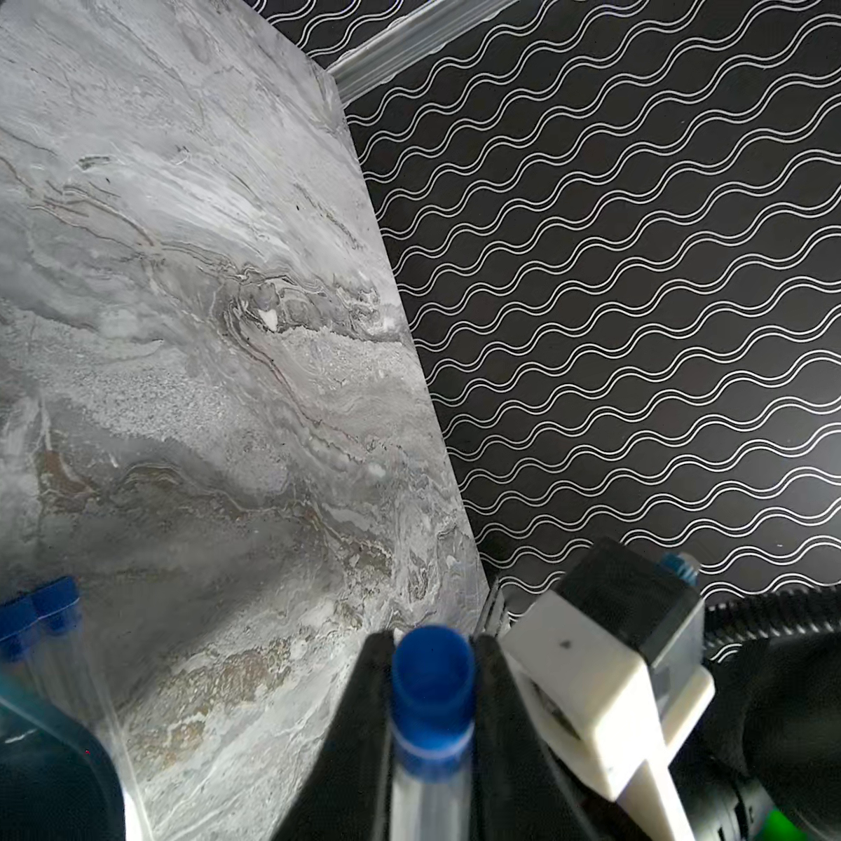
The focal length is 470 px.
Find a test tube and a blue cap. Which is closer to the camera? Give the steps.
Test tube: pixel (71, 685), depth ≈ 20.1 cm
Blue cap: pixel (431, 661), depth ≈ 7.7 cm
Comparison: 7.7 < 20.1
Answer: blue cap
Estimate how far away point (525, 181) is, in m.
0.630
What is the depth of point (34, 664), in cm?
19.0
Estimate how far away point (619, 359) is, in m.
0.618
